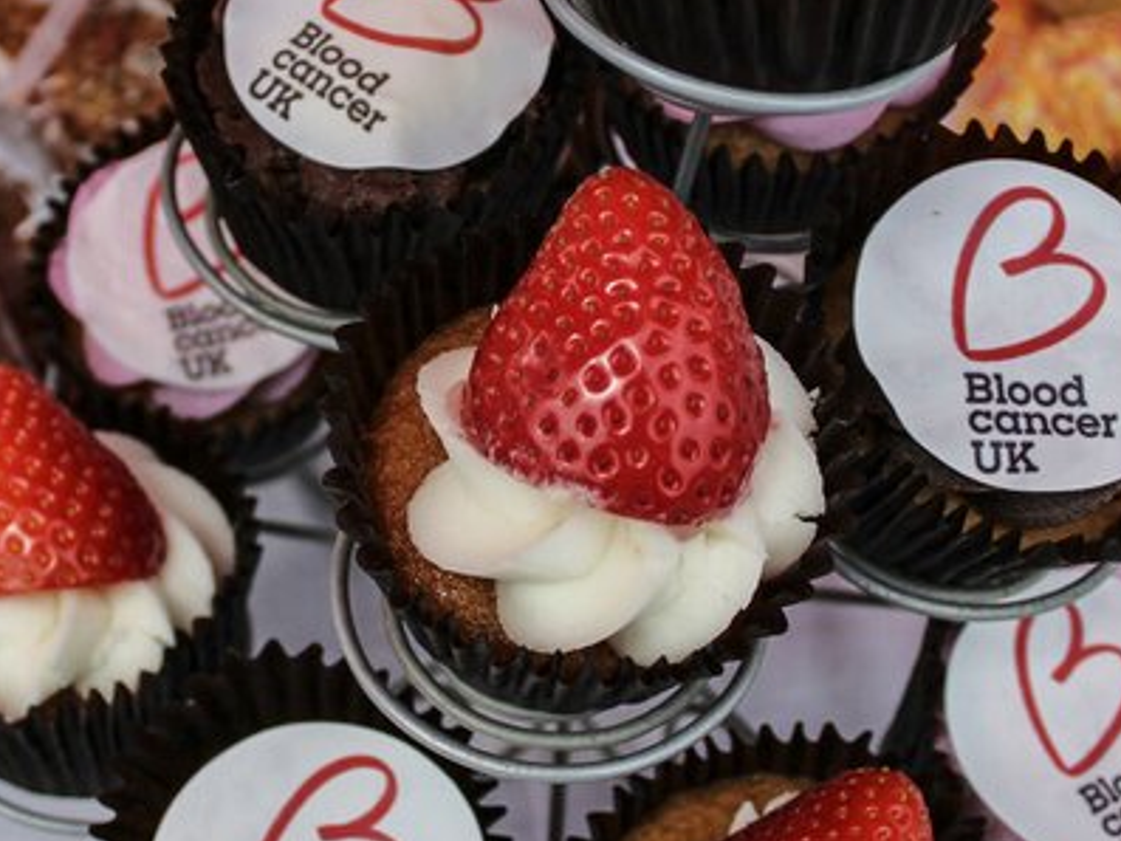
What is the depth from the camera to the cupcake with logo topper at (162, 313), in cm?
41.1
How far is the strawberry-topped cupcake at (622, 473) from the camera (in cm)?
29.8
